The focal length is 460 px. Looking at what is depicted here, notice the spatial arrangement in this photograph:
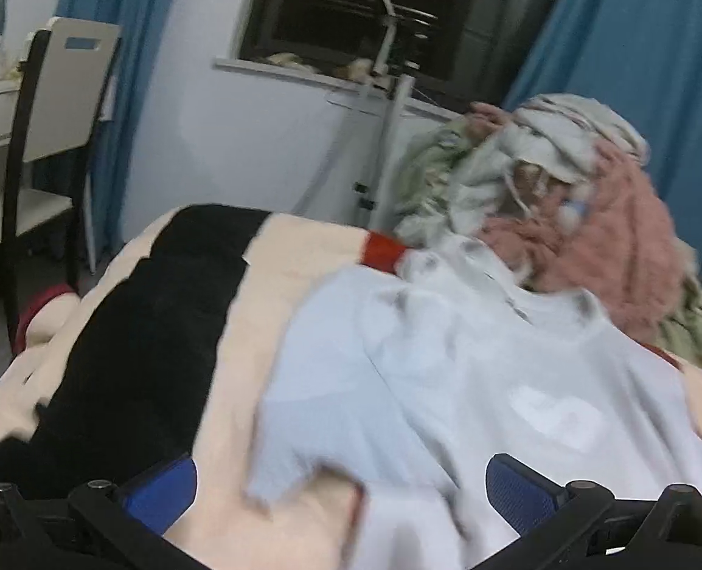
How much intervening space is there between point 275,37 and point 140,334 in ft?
5.24

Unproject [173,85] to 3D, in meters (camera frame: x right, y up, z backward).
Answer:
(-0.651, 0.767, -1.497)

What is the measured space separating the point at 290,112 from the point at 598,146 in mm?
1019

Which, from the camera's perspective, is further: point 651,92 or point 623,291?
point 651,92

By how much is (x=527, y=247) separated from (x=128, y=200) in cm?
144.6

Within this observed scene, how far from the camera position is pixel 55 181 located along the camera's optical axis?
1413 mm

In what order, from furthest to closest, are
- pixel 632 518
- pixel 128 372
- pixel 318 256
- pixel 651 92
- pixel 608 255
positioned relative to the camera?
1. pixel 651 92
2. pixel 608 255
3. pixel 318 256
4. pixel 128 372
5. pixel 632 518

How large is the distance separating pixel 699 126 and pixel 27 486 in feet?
6.80

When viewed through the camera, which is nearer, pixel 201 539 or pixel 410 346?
pixel 201 539

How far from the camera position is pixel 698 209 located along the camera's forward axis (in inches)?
57.80

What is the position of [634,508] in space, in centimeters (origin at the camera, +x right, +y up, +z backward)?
(6.3, -4.6, -7.6)

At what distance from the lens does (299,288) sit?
39.8 cm

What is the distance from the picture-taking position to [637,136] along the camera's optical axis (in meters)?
1.13

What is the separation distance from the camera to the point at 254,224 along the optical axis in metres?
0.49

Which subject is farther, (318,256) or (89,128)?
(89,128)

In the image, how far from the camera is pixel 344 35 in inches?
60.15

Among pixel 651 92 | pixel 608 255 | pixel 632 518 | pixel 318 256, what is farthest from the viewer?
pixel 651 92

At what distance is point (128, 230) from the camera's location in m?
1.68

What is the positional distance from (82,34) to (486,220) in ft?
3.69

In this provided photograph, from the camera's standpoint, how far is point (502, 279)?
514mm

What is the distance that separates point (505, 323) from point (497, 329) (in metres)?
0.02

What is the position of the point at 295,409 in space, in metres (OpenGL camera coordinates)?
(-0.033, -0.075, -0.266)

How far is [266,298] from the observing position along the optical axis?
1.202ft
